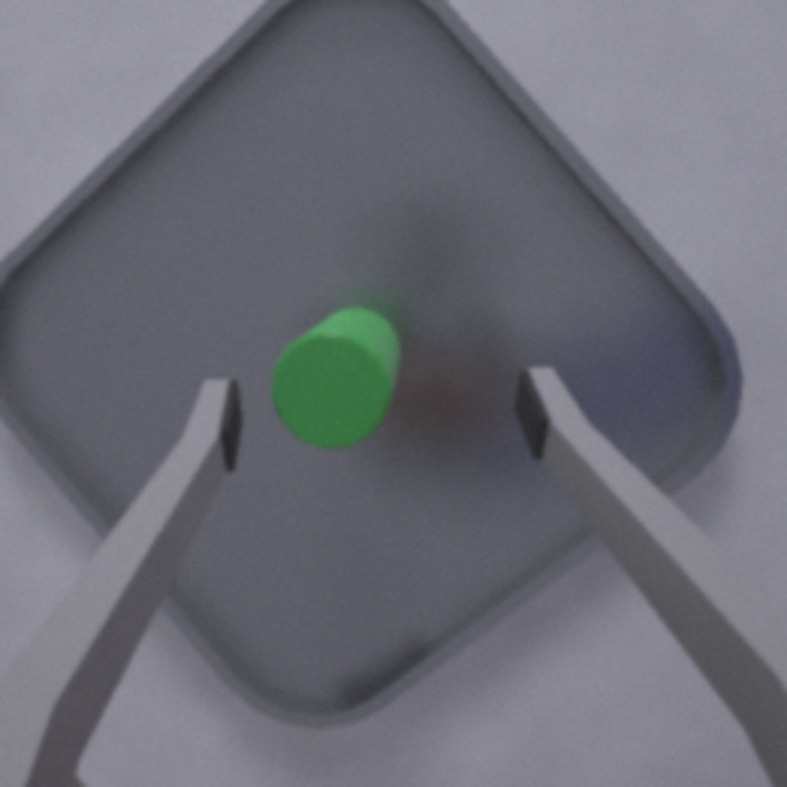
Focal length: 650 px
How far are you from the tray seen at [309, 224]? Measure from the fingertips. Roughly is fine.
3 in.
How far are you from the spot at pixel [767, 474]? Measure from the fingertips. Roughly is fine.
6 in.
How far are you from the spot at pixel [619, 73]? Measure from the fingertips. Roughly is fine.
5 in.
